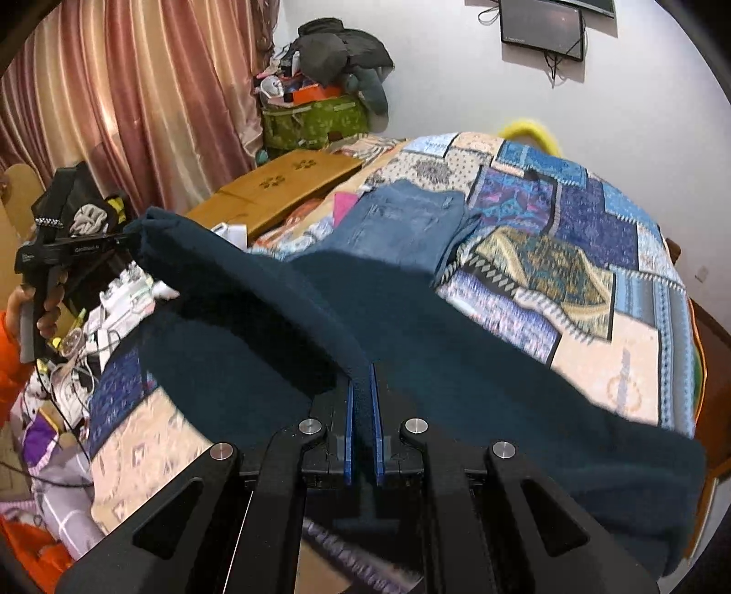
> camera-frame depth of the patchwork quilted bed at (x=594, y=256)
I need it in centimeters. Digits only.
37.3
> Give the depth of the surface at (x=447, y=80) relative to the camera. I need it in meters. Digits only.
1.086
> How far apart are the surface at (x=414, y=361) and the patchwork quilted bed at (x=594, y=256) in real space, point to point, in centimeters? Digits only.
44.4
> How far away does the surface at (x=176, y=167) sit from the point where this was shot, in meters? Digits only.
1.196
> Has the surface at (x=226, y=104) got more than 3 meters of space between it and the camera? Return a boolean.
False
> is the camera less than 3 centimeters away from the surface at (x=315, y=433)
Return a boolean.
False
